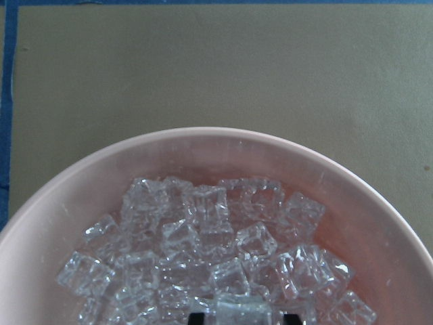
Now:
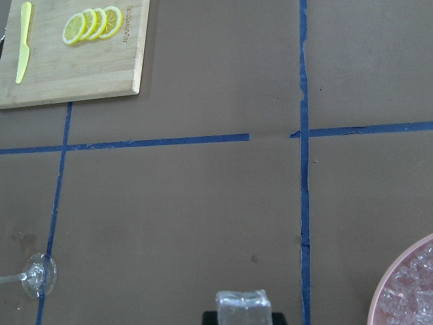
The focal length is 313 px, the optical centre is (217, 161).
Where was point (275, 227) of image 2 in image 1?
out of view
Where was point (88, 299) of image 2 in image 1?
out of view
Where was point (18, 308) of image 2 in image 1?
out of view
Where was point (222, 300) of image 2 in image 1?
moved
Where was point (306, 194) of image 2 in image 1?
[8, 103]
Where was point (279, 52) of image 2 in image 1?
out of view
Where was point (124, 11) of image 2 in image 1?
out of view
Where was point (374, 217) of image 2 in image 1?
[107, 139]
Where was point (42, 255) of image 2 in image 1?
out of view
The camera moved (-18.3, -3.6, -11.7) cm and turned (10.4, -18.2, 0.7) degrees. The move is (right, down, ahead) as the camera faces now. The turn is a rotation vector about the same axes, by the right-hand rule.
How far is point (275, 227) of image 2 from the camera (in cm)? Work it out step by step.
Same point in image 1: out of view, so can't triangulate
Depth by eye ≈ 39.0 cm
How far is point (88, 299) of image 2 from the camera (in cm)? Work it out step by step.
Same point in image 1: out of view, so can't triangulate
Depth by eye ≈ 45.8 cm
